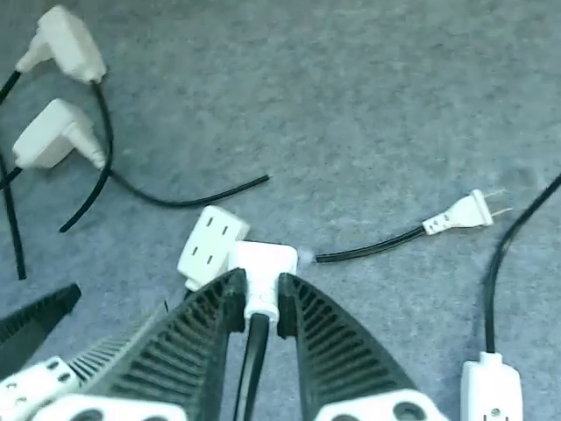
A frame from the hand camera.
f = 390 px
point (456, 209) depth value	25 cm
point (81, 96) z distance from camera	31 cm
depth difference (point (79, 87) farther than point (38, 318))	9 cm
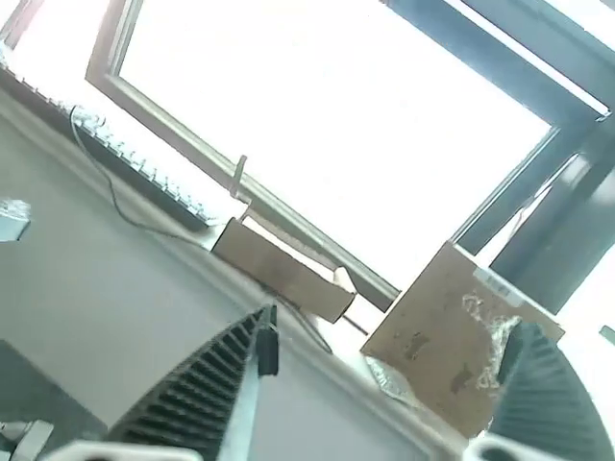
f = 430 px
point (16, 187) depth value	56 cm
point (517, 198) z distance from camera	79 cm
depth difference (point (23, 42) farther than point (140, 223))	24 cm
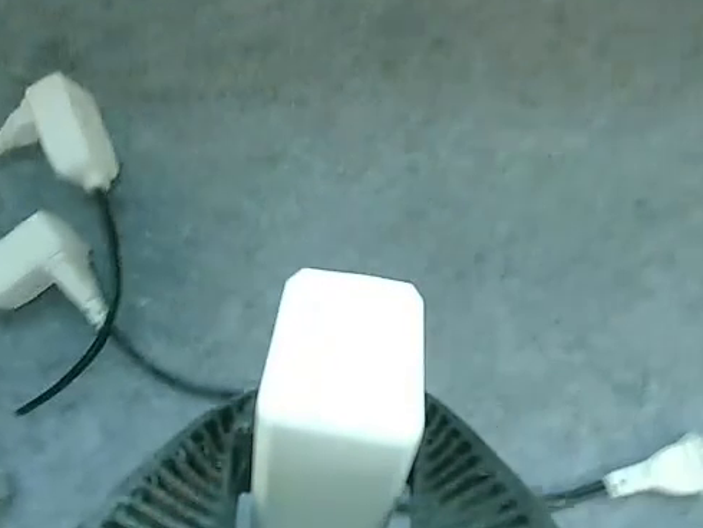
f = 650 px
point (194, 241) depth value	31 cm
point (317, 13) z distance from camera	32 cm
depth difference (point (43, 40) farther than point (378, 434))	24 cm
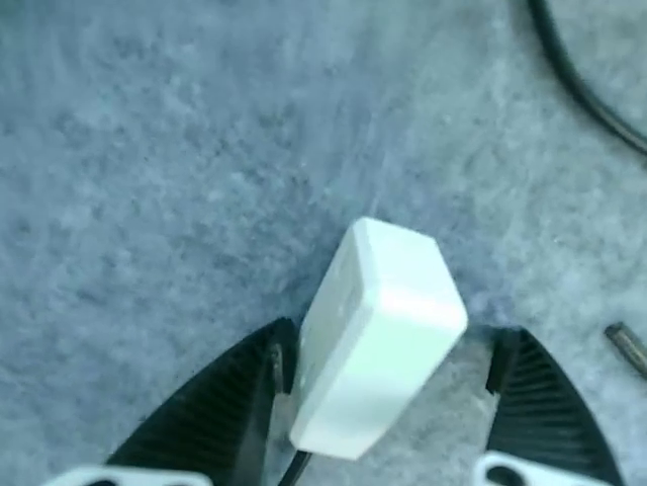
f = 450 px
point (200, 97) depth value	10 cm
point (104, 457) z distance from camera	13 cm
